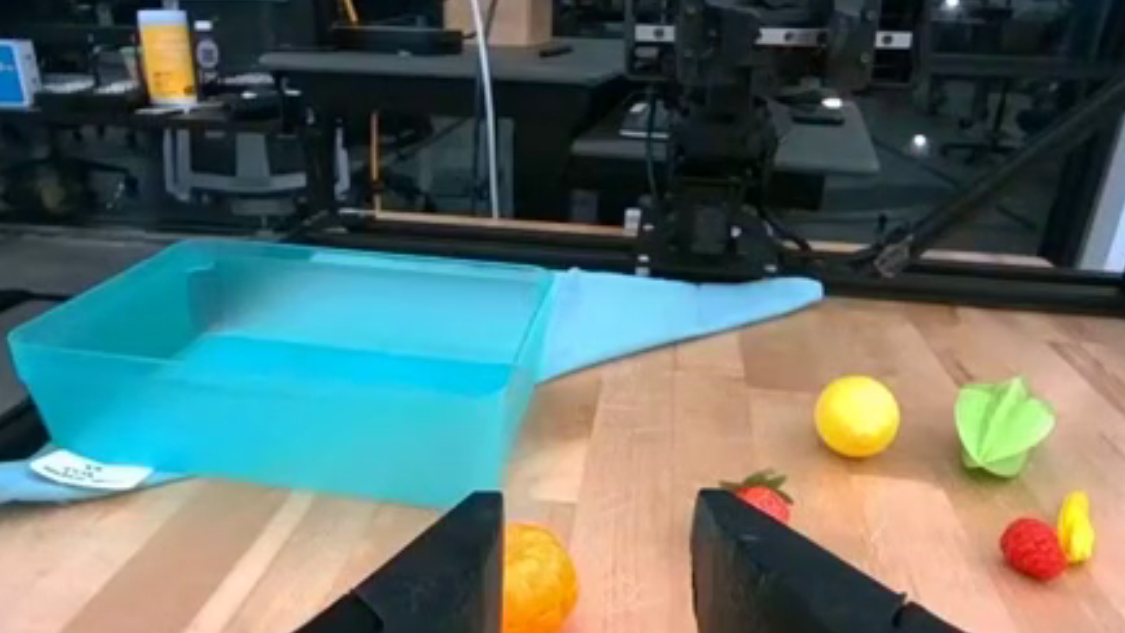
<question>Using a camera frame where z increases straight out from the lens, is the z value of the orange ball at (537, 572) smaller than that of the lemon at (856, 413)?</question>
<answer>yes</answer>
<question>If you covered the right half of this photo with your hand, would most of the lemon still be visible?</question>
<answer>no</answer>
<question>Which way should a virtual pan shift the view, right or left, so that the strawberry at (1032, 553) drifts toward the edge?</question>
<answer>left</answer>
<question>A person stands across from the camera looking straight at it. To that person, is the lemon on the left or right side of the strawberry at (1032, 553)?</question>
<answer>right</answer>
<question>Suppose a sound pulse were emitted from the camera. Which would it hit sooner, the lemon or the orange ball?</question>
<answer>the orange ball</answer>
